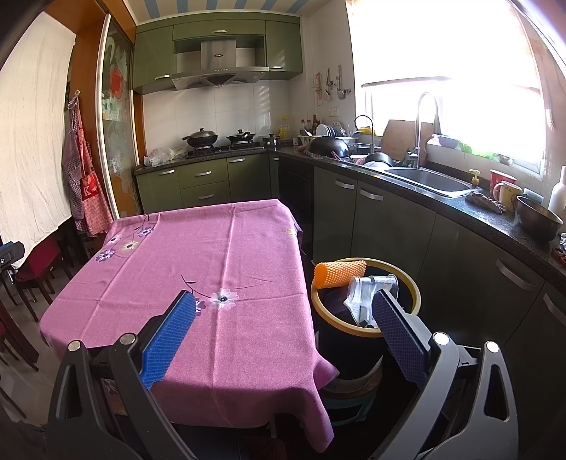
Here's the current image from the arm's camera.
Operator: Please compute the straight-line distance between the dark counter @ (x=460, y=212) and the orange bumpy tube @ (x=340, y=273). Give it in cm. Just the number.
Robot: 38.9
Operator: Estimate how far from the lens the orange bumpy tube @ (x=340, y=273) is. Give it in cm. Just the number.
Robot: 43.9
Operator: Does a 10 centimetres opening suffice to grasp the orange bumpy tube @ (x=340, y=273) across its width?
Robot: yes
Operator: What distance is the dark counter @ (x=460, y=212) from the camera at? Give it in cm. Just the number.
Robot: 43.9
